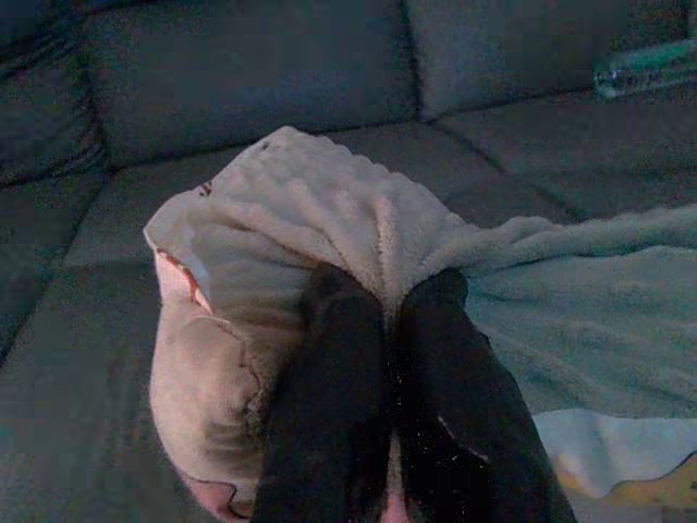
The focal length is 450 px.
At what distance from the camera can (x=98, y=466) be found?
0.298 metres

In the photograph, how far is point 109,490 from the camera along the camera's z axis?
287 millimetres

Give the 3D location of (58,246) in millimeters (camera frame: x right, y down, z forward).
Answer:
(-341, -19, 508)

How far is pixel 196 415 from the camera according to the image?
0.067 meters

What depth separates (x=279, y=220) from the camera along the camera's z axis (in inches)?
4.49

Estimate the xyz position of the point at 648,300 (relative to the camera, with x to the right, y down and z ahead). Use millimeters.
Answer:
(71, 9, 107)

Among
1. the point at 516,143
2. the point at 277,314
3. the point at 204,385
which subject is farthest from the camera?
the point at 516,143

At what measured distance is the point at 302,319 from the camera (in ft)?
0.295

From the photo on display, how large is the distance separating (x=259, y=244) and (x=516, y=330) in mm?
66

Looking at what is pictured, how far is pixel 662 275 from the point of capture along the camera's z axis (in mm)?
112

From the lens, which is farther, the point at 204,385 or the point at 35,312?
the point at 35,312

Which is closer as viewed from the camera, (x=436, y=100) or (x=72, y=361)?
(x=72, y=361)

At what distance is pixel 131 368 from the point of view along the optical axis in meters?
0.343

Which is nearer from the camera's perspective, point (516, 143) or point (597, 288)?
point (597, 288)

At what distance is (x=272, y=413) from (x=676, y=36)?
1070 mm

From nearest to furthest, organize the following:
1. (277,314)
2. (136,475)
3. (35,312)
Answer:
1. (277,314)
2. (136,475)
3. (35,312)

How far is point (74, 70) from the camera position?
0.668 metres

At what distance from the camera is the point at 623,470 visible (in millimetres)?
84

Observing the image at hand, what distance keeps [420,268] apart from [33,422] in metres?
0.351

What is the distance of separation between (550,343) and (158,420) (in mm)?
84

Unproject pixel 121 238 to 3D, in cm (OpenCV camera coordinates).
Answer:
(-27.0, -2.9, 51.3)

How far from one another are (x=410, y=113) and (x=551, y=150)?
0.927 feet
